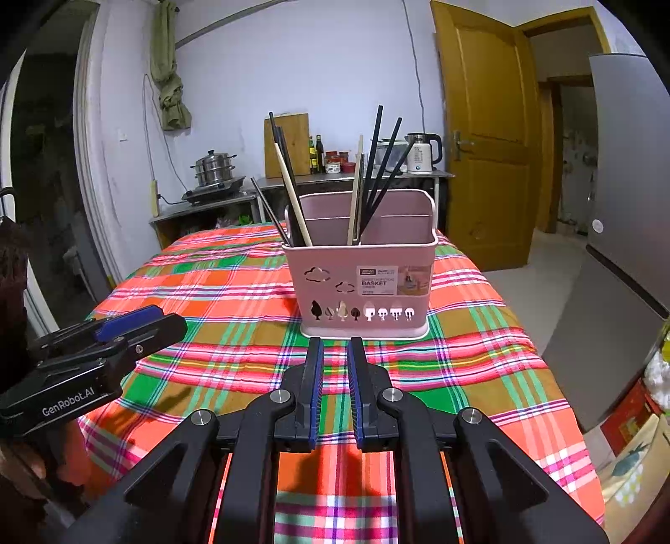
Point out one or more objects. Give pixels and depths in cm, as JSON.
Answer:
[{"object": "pink basket", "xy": [364, 285], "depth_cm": 24.2}, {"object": "plaid tablecloth", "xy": [210, 293], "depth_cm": 39.1}]

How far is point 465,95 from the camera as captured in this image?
1.092 m

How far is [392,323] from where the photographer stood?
264mm

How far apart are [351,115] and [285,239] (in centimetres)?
164.1

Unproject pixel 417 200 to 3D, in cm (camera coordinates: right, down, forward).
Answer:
(9.7, -9.2, 27.4)

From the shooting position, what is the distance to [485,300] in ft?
0.953

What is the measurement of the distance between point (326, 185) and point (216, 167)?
28.25 inches

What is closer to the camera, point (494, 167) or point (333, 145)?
point (494, 167)

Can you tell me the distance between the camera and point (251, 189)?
1.308m

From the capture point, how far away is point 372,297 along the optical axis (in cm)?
25.0

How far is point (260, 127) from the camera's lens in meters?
1.500

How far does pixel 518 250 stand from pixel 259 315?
6.625 feet

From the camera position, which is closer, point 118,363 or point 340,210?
point 118,363

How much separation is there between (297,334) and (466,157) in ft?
5.030

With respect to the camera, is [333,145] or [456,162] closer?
[456,162]

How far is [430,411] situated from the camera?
0.071 metres

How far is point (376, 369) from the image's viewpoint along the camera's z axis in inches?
3.77

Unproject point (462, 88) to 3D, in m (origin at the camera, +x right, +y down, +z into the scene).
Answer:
(0.772, -1.146, 1.073)
